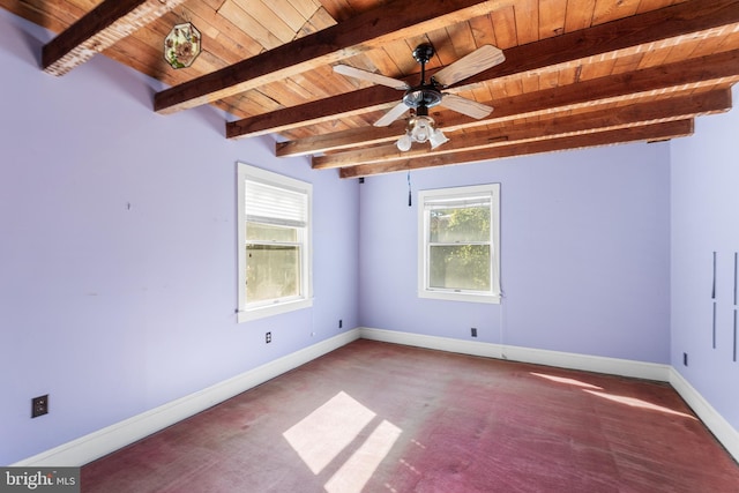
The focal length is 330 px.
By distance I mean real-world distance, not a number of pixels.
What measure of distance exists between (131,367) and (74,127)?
67.9 inches

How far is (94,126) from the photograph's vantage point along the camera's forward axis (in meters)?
2.30

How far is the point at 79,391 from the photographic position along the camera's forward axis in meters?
2.21

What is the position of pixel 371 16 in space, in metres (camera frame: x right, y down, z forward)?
(0.01, -1.19, 1.72)

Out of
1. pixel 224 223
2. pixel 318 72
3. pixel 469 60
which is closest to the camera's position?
pixel 469 60

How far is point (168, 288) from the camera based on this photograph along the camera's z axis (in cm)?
271

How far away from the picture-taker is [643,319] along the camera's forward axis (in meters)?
3.69

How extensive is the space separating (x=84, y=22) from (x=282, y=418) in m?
2.99

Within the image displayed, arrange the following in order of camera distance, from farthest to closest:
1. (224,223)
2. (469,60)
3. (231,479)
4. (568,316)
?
(568,316), (224,223), (231,479), (469,60)

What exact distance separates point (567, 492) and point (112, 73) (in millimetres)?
4103

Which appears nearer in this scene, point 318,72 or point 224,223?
point 318,72

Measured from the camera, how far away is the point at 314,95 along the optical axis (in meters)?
2.86

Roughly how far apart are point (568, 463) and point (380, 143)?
3.51m

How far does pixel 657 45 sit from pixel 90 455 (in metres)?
4.30

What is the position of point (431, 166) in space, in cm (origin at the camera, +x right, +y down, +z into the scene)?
(77, -99, 410)

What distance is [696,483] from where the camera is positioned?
6.80 feet

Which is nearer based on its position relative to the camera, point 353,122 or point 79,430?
point 79,430

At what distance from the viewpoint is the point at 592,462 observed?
2.27m

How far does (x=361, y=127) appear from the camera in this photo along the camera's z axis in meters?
3.27

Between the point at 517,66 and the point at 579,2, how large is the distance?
41 centimetres

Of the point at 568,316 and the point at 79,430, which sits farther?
the point at 568,316

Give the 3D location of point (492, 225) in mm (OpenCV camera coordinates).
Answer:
(1643, -278, 4422)

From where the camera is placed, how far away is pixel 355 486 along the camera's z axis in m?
2.04
